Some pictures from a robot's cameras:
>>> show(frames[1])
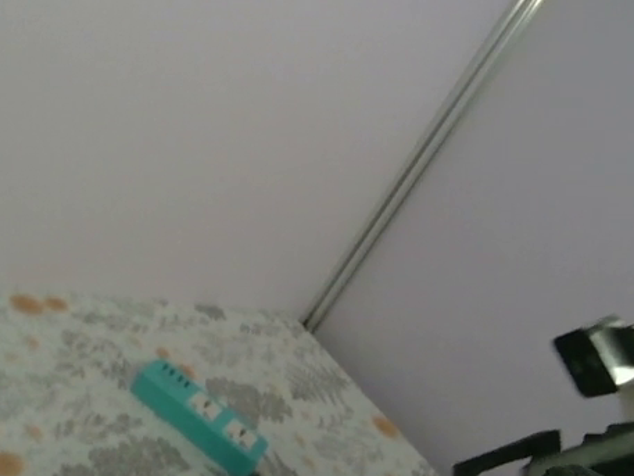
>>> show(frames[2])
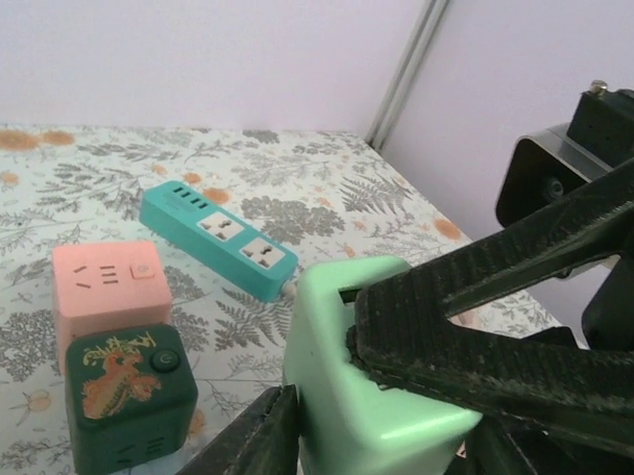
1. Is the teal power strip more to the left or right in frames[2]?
left
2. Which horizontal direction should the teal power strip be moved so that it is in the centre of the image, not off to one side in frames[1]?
right
